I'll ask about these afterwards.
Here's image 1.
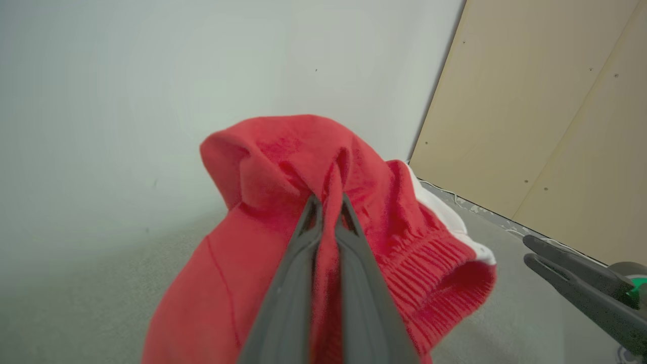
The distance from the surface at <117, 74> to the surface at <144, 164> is 0.14 m.
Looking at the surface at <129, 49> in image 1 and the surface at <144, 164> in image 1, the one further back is the surface at <144, 164> in image 1.
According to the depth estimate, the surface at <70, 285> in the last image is 0.23 m from the camera.
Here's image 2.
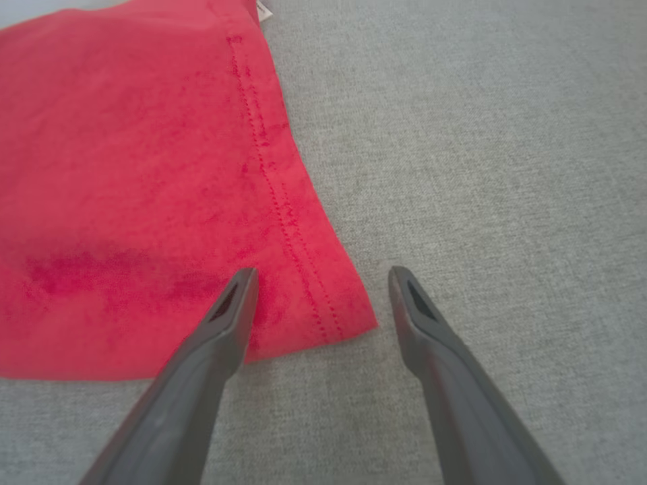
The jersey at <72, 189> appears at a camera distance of 0.12 m.
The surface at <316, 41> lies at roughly 0.18 m from the camera.
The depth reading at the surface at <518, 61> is 0.16 m.
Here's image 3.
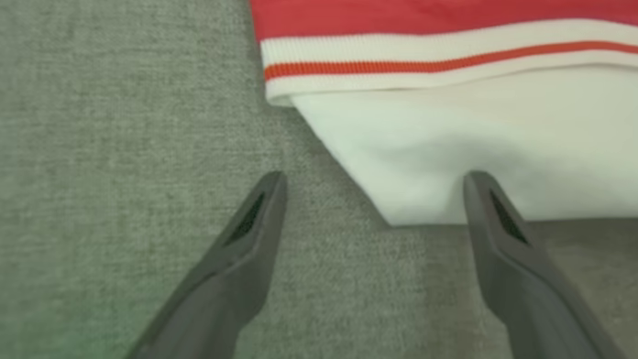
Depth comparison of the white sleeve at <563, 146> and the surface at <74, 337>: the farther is the white sleeve at <563, 146>.
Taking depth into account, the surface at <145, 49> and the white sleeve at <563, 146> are 0.10 m apart.
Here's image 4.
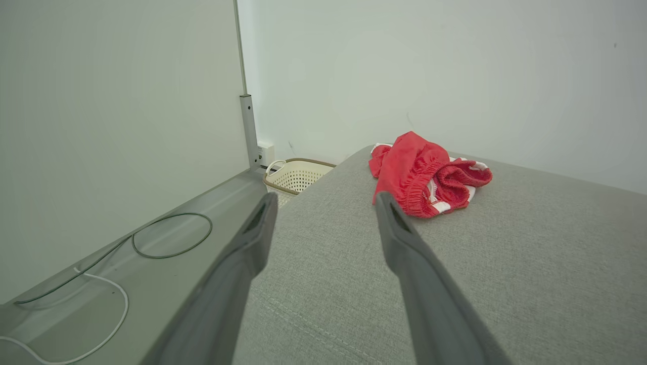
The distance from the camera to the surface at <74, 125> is 0.53 m.
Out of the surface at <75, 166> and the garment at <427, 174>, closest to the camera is the garment at <427, 174>.
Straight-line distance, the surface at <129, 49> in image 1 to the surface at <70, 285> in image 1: 0.30 m.
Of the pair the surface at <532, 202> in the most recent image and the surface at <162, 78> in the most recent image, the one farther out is the surface at <162, 78> in the most recent image.
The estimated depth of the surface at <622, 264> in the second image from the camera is 0.10 m.
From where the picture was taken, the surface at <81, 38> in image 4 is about 0.51 m away.
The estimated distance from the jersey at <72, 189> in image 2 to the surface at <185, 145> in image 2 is 0.04 m.
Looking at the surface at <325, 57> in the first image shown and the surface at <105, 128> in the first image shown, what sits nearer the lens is the surface at <105, 128> in the first image shown.
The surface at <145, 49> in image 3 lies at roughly 0.10 m from the camera.
